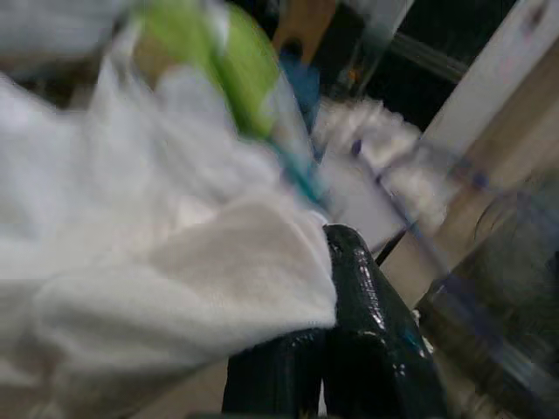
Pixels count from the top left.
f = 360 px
### Can you tell how far the spot at (141, 102) is from the camera? Round it. Don't use digits.
eight inches

### Less than 6 inches from the camera: is that where the spot at (162, 69) is? True or false?
false

### I'd like the distance from the camera to the spot at (216, 51). Round it. Don't use digits.
ten inches

### I'm trying to tell which is farther from the camera, the spot at (293, 241) or the spot at (46, 44).
the spot at (46, 44)

### Which one is less deep in the scene, the spot at (263, 129) or the spot at (215, 251)?
the spot at (215, 251)

